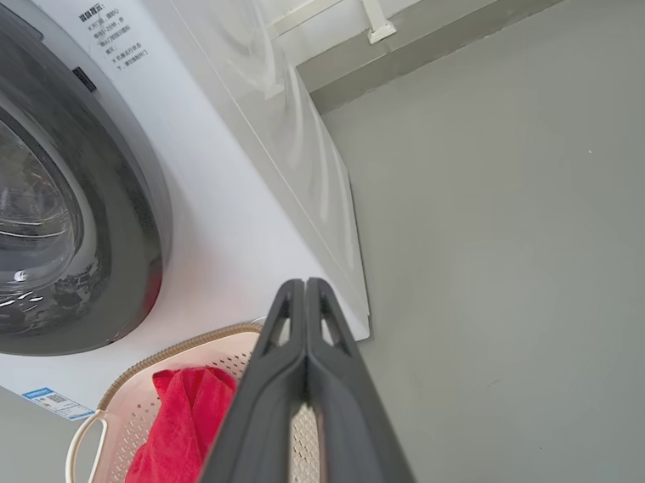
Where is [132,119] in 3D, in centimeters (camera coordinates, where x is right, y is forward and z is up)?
(-16.4, 35.3, 10.6)

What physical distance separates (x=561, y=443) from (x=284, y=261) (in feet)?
1.121

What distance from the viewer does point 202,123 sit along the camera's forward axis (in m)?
0.365

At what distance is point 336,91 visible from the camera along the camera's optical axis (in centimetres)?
119.3

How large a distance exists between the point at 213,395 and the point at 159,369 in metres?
0.122

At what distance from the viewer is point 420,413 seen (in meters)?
0.508

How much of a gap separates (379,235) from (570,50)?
1.919ft

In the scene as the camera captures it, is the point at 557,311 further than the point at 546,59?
No

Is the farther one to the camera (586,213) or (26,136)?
(586,213)

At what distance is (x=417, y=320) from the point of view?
604 mm

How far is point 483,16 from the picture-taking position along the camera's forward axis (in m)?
1.085

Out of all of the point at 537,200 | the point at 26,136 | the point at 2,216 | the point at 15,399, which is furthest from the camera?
the point at 15,399

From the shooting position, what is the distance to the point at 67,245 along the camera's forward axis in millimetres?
448

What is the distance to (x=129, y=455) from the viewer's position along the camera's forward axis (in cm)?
55.4

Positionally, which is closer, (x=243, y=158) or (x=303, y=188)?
(x=243, y=158)

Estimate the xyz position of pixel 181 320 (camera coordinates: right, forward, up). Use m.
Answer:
(-0.190, 0.545, -0.106)

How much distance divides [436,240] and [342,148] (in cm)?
45.2

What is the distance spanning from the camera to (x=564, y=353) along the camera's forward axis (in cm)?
48.5

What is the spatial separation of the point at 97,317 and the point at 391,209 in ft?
1.768

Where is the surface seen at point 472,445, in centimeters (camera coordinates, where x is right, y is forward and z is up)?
(16.3, 45.8, -22.4)

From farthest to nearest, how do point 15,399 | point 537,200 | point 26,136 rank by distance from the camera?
1. point 15,399
2. point 537,200
3. point 26,136

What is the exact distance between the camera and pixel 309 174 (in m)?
0.592

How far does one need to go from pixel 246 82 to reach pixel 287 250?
19.2 cm
